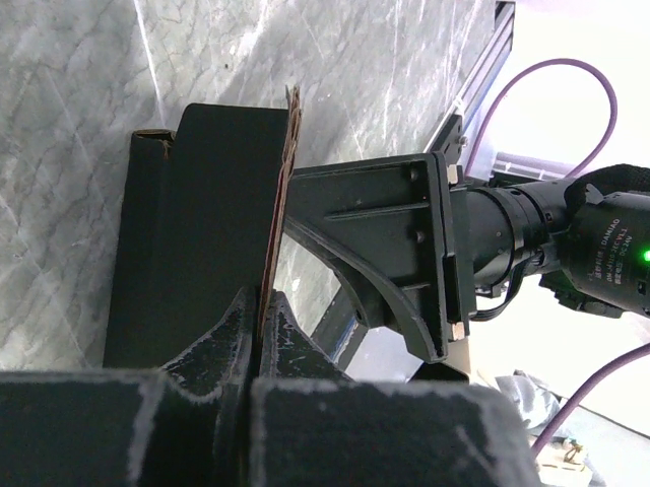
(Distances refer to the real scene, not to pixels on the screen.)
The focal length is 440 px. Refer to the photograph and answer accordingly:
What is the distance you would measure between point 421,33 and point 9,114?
13.48 inches

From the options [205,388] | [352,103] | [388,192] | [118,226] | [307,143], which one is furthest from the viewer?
[352,103]

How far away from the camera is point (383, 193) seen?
0.212 m

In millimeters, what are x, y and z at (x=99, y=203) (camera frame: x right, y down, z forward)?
(-95, -17, 176)

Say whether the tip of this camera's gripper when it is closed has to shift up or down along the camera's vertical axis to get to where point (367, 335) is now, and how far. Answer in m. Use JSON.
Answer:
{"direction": "down", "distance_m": 0.088}

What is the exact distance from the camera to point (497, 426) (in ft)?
0.109

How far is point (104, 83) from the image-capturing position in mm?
162

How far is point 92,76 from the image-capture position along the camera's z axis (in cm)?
15.7

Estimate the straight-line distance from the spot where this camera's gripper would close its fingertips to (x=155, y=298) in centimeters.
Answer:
6.0

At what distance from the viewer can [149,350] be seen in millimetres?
181

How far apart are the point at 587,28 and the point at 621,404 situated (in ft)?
7.863

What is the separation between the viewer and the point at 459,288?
22.2 cm

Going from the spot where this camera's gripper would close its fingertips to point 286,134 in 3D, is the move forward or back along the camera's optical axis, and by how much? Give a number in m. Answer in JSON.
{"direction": "forward", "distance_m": 0.019}

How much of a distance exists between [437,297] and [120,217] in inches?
5.97

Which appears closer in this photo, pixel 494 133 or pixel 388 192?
pixel 388 192

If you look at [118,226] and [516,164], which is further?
[516,164]

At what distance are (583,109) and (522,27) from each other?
0.151m

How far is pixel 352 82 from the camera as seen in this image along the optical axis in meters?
0.316

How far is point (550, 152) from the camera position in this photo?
75.2cm

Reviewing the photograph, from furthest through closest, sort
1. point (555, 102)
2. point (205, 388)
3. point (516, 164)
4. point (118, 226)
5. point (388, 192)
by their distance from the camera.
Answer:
point (516, 164)
point (555, 102)
point (388, 192)
point (118, 226)
point (205, 388)

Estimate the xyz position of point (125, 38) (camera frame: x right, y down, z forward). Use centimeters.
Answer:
(-7.8, -8.0, 16.3)

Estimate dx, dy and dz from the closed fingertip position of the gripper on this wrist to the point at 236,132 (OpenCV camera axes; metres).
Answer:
(-0.015, -0.063, 0.026)

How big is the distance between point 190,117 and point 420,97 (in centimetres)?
30.6

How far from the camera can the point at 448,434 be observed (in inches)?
1.28

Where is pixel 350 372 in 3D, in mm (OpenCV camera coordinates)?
(29, 150, 512)

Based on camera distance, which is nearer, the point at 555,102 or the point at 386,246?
the point at 386,246

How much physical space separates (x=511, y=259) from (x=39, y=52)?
236 mm
